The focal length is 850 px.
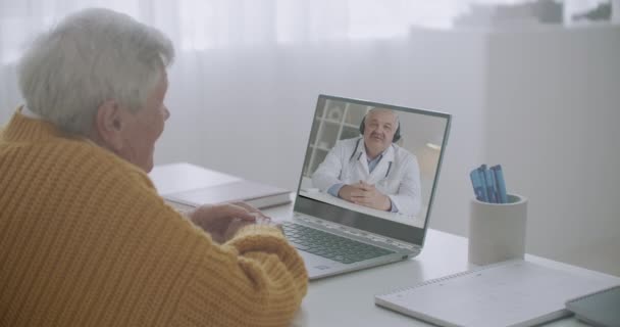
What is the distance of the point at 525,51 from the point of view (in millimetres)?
3561

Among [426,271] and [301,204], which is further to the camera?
[301,204]

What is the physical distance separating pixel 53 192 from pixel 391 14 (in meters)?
2.60

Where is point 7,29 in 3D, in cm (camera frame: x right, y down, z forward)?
(-97, -43, 273)

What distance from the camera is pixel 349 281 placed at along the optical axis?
4.58 ft

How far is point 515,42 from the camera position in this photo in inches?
141

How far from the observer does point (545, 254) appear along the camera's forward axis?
370cm

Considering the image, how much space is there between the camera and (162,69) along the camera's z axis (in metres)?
1.30

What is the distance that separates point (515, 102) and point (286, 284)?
8.49 ft

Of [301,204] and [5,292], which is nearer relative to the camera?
[5,292]

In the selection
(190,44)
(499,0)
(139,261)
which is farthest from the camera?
(499,0)

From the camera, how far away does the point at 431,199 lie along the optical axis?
5.00 feet

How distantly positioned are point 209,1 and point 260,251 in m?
2.00

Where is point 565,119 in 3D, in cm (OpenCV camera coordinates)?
(108, -19, 360)

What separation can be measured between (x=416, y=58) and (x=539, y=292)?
252 centimetres

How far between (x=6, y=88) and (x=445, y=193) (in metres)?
1.93

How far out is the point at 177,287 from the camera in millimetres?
1162

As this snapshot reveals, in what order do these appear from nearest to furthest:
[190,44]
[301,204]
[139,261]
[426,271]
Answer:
[139,261]
[426,271]
[301,204]
[190,44]

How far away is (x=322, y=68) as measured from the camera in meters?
3.52

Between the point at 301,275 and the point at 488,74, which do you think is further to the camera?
the point at 488,74

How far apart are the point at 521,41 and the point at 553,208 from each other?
741 millimetres

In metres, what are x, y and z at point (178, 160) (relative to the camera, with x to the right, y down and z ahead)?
(-0.50, -0.01, 3.21)

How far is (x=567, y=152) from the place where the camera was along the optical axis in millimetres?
3627
